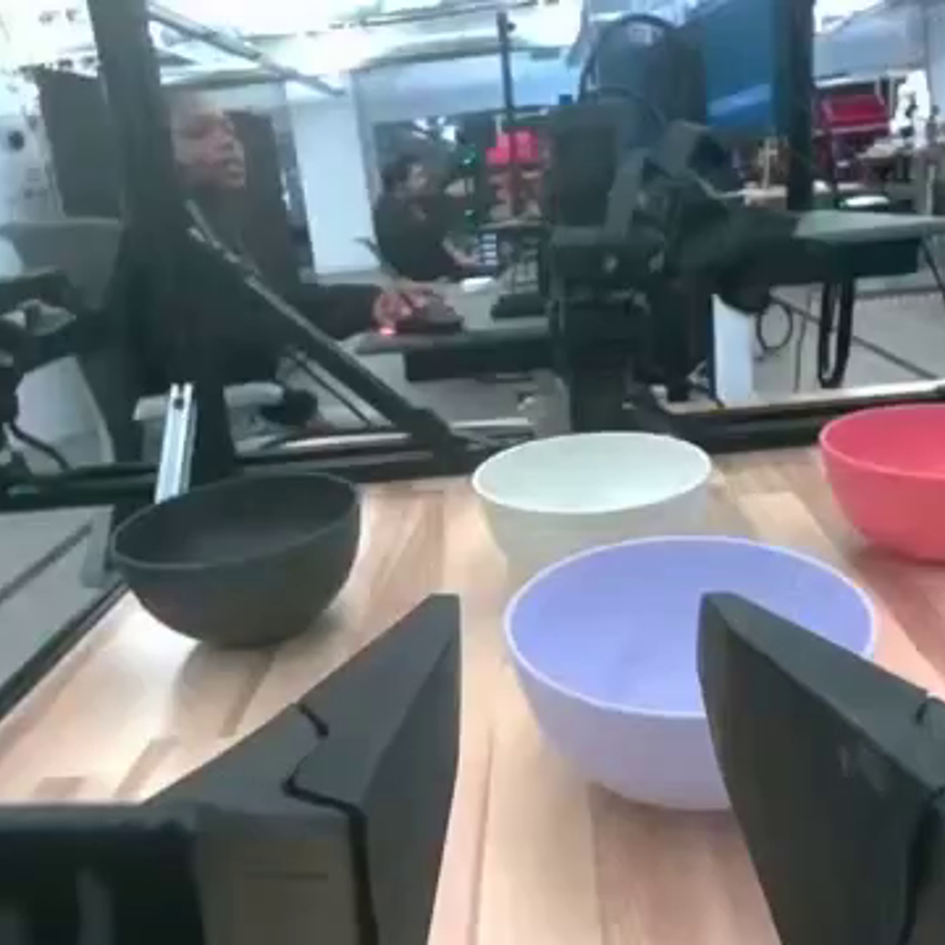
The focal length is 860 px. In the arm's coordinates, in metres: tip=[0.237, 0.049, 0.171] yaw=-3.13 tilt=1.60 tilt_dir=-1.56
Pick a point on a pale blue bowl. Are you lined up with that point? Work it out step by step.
Pale blue bowl: pixel (678, 644)
Going straight down, the gripper lands: below the picture
Gap right in the picture: about 0.068 m
Gap up in the picture: about 0.280 m
Picture right, in the arm's axes = (cos(yaw), sin(yaw)) = (cos(-3.13), sin(-3.13)) = (-1.000, -0.012)
Picture up, in the arm's axes = (-sin(yaw), cos(yaw)) = (0.012, -1.000)
Move = gap right * picture right + gap up * picture up = 0.068 * (-1.000, -0.012) + 0.280 * (0.012, -1.000) = (-0.065, -0.281) m
Target = tip + move = (0.237, 0.049) + (-0.065, -0.281) = (0.172, -0.232) m
Length of the move = sqrt((-0.065)^2 + (-0.281)^2) = 0.288 m
Lined up (within 0.02 m)? 0.288 >= 0.02, so no
